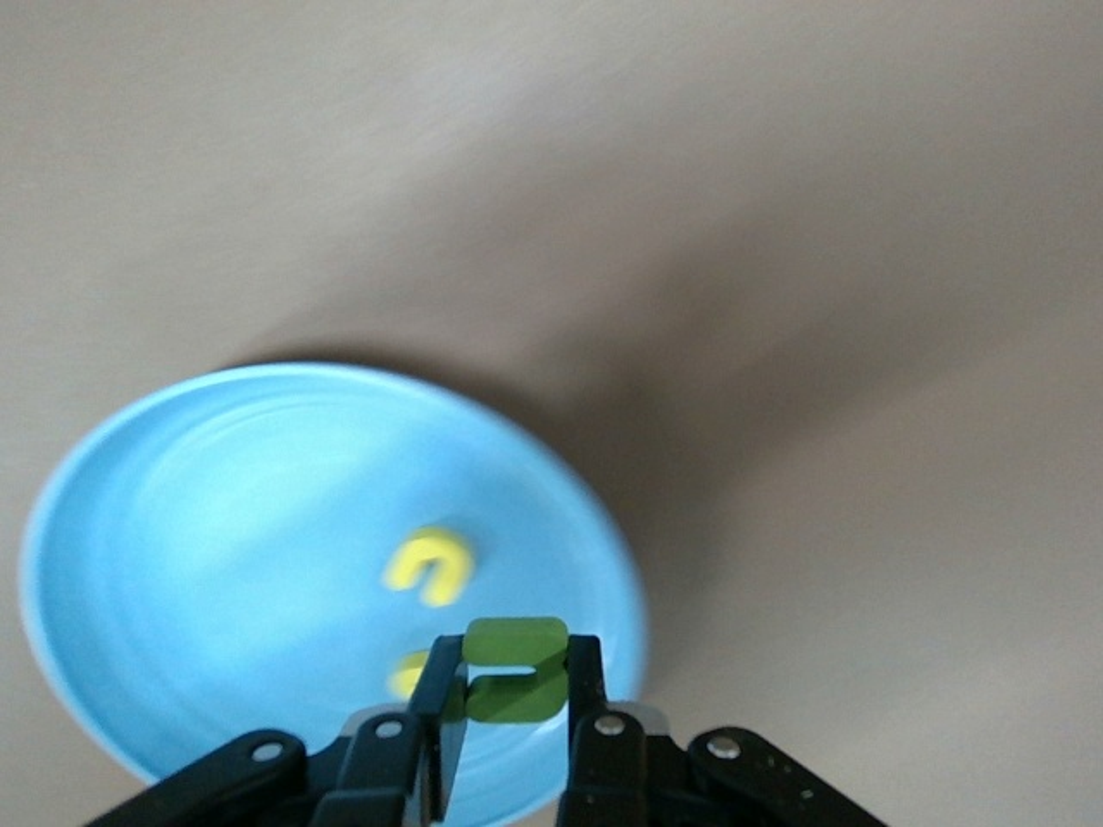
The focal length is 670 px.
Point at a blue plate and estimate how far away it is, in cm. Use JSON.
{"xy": [216, 538], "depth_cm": 22.5}
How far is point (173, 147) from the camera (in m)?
0.183
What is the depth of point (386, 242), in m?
0.193
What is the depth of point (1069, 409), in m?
0.217
